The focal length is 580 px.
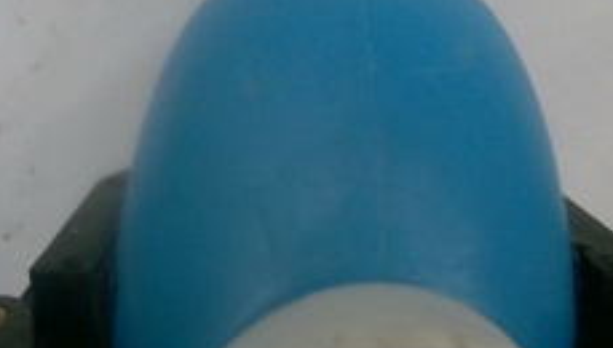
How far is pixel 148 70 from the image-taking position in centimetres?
22.9

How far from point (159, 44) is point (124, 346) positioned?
171mm

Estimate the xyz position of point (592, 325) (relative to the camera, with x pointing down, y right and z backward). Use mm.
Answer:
(21, 39, -83)

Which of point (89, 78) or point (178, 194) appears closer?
point (178, 194)

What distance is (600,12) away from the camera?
0.780ft

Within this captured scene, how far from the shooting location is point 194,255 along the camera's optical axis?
2.92 inches

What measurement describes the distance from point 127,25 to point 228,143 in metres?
0.169

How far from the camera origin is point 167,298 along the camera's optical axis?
7.4cm

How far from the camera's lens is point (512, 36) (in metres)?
0.237

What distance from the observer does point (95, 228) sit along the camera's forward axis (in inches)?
3.40

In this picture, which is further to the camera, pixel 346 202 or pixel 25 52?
pixel 25 52

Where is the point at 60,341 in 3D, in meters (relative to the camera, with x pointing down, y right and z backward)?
(0.022, -0.033, -0.075)

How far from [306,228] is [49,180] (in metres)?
0.195

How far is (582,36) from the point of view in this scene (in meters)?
0.239

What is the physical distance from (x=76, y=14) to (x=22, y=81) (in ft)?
0.115

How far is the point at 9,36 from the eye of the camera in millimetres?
222

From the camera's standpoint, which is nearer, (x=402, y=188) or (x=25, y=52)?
(x=402, y=188)

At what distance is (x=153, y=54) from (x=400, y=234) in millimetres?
180

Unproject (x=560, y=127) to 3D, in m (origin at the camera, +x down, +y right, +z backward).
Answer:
(-0.019, 0.103, -0.245)

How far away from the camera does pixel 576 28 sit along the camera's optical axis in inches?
9.38
